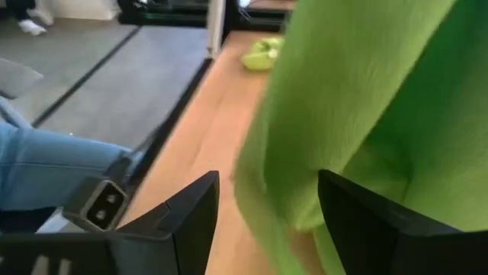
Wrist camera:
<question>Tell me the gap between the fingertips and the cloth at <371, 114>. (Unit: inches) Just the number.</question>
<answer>2.0</answer>
